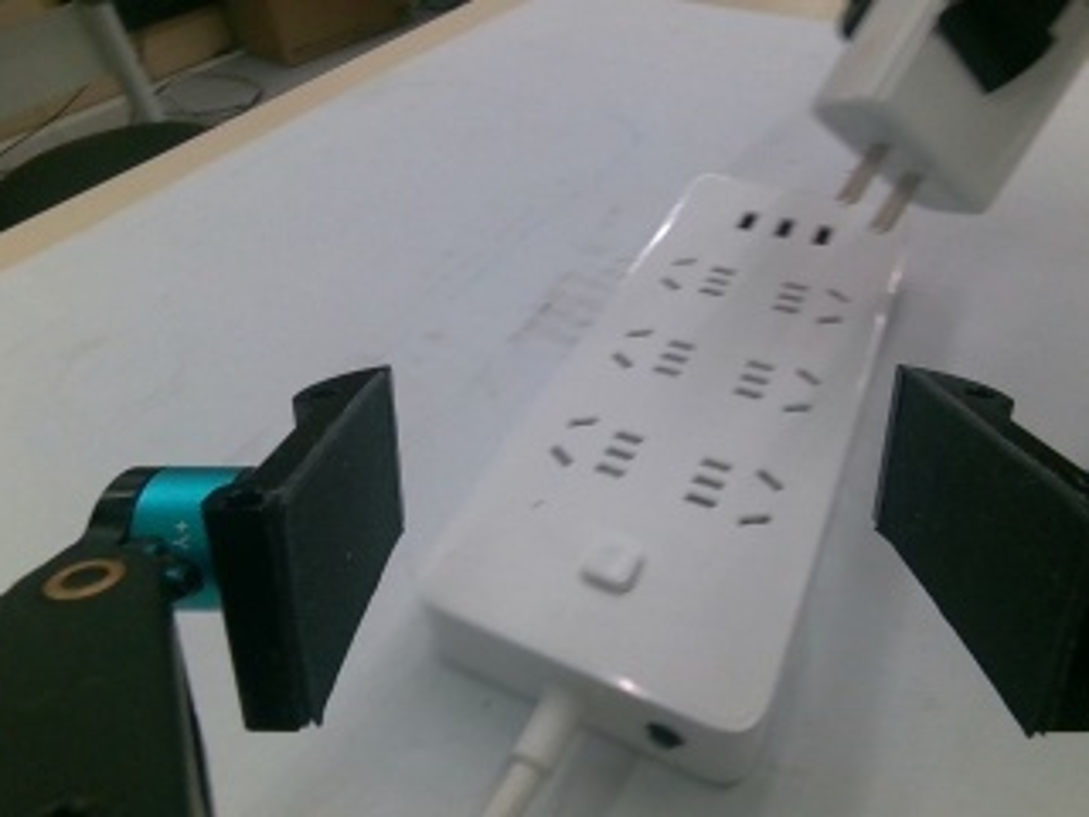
<question>Quick check: width of the power strip near (617, 577)? Roughly is fine. Use a full sentence.</question>
<answer>The power strip near (617, 577) measures 86 mm across.</answer>
<question>Estimate, in the real 3D scene, the distance from the small white charger near (937, 120) to the power strip near (617, 577). Roughly is fine. Use a full sentence.</question>
<answer>The distance from the small white charger near (937, 120) to the power strip near (617, 577) is 124 mm.</answer>
<question>Say the depth of the small white charger near (937, 120). Roughly is fine. Use a full sentence.</question>
<answer>The camera depth at the small white charger near (937, 120) is 161 mm.</answer>
